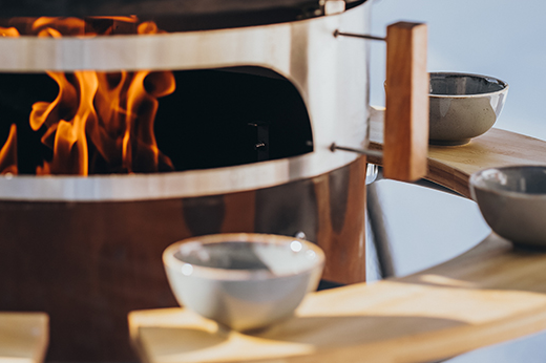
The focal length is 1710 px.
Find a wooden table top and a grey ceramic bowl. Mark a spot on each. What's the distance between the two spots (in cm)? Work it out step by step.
Wooden table top: at (162, 337), depth ~ 144.2 cm
Grey ceramic bowl: at (244, 277), depth ~ 139.8 cm
Gap in the image plane ~ 8.6 cm
Depth gap = 144.2 - 139.8 = 4.4 cm
Distance = sqrt(gap in the image plane**2 + depth gap**2) = sqrt(8.6**2 + 4.4**2) = 9.7 cm
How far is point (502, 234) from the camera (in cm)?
164.0
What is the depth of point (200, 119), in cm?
197.4
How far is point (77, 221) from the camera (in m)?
1.600
